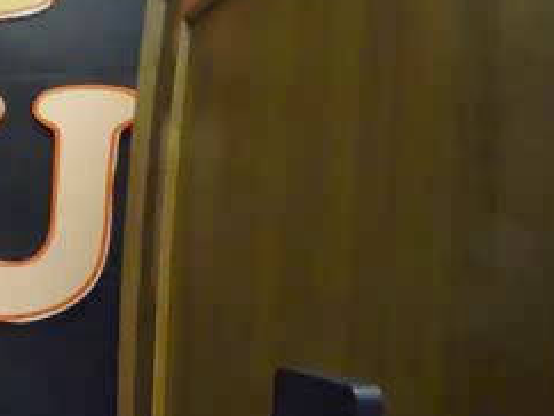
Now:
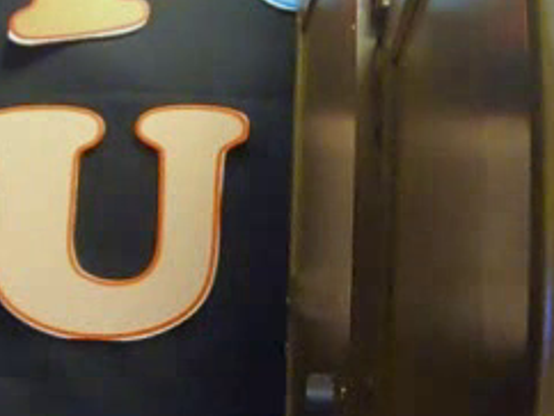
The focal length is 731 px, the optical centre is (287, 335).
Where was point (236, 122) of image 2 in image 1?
[131, 102]
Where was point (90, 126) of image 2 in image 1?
out of view
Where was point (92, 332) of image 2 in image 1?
out of view
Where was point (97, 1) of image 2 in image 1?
out of view
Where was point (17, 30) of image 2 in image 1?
out of view
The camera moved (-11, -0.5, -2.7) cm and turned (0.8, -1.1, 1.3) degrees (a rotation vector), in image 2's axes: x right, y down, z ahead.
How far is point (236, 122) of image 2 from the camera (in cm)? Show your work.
Same point in image 1: (131, 102)
Lens distortion: too large to triangulate
Depth by eye ≈ 84.0 cm
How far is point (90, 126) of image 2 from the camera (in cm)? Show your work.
Same point in image 1: out of view, so can't triangulate
Depth by eye ≈ 83.4 cm
